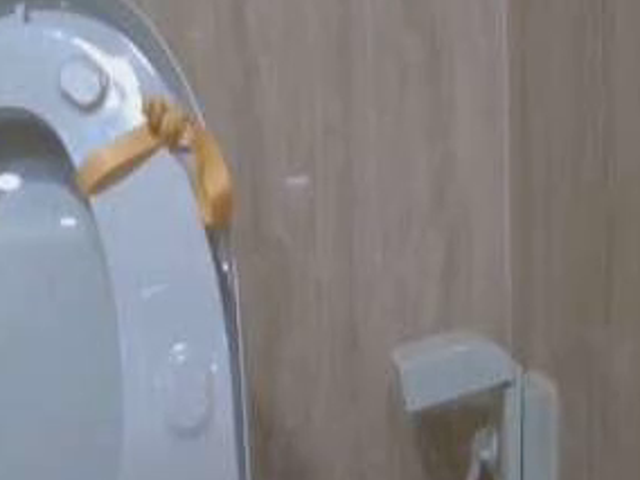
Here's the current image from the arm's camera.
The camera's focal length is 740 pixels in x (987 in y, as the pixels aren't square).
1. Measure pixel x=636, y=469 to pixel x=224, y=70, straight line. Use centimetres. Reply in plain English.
A straight line from pixel x=636, y=469 to pixel x=224, y=70 would be 51.6 centimetres long.
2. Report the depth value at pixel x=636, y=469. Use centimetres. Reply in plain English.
Along the camera's viewing axis, pixel x=636, y=469 is 51.7 centimetres out.
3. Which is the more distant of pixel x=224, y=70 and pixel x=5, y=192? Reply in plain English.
Out of pixel x=224, y=70 and pixel x=5, y=192, the one further from the camera is pixel x=224, y=70.
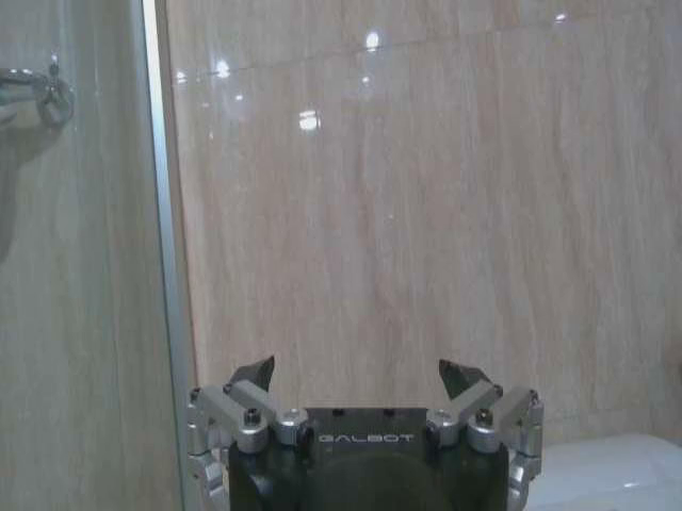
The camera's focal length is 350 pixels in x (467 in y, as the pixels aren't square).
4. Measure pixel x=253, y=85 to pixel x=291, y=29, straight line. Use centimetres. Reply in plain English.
A straight line from pixel x=253, y=85 to pixel x=291, y=29 would be 11.3 centimetres long.
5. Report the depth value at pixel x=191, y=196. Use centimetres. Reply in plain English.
Along the camera's viewing axis, pixel x=191, y=196 is 65.2 centimetres out.
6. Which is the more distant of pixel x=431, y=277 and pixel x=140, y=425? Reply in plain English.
Out of pixel x=431, y=277 and pixel x=140, y=425, the one further from the camera is pixel x=431, y=277.
